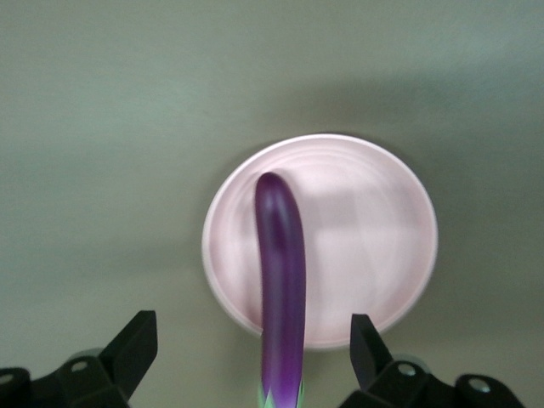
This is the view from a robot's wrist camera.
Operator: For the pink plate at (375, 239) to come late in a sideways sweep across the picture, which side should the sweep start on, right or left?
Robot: Left
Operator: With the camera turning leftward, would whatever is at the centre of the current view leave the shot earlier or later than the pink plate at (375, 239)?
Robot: Later
